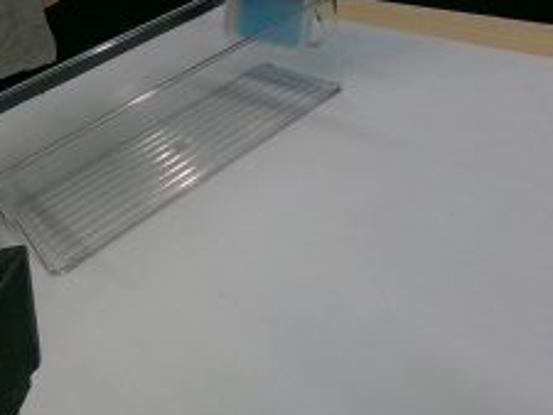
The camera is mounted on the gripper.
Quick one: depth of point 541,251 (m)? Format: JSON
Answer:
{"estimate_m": 0.256}
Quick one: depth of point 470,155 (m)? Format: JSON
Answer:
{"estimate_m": 0.321}
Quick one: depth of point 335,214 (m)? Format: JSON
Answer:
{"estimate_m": 0.299}
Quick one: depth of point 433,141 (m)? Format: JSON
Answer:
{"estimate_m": 0.339}
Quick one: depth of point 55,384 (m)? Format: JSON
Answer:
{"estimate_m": 0.239}
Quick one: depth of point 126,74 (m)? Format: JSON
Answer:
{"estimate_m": 0.493}
